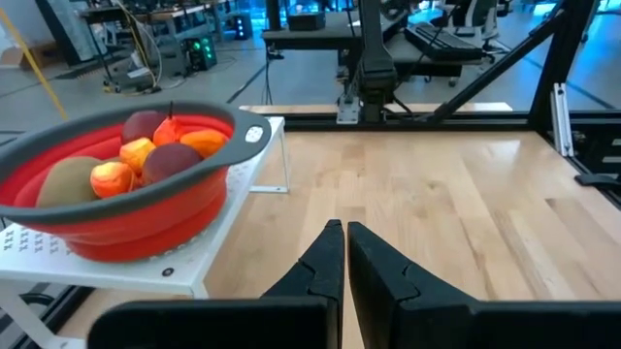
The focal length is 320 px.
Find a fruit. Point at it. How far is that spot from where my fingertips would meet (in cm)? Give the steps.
Where the fingertips would meet: pixel (342, 232), depth: about 11.0 cm
Fruit: pixel (173, 156), depth: about 22.1 cm
Ahead = object depth - fingertip depth = 22.1 - 11.0 = 11.1 cm
Right of the fingertips: about -10.9 cm
Down from the fingertips: about -3.4 cm
Distance = sqrt(ahead^2 + right^2 + down^2) = sqrt(11.1^2 + (-10.9)^2 + (-3.4)^2) = 15.9 cm
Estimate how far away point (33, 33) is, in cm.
440.1
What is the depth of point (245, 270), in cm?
41.2
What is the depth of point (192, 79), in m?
4.363
